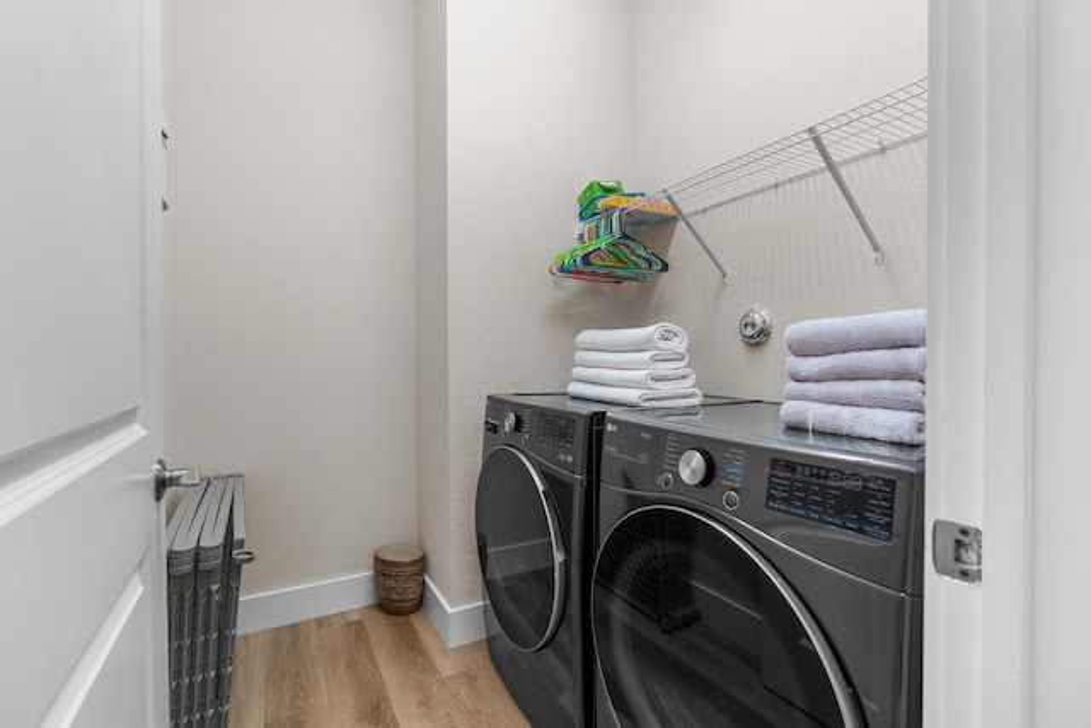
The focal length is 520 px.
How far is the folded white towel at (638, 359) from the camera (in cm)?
148.5
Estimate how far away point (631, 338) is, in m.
1.490
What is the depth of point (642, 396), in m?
1.452
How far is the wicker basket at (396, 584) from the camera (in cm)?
199.3
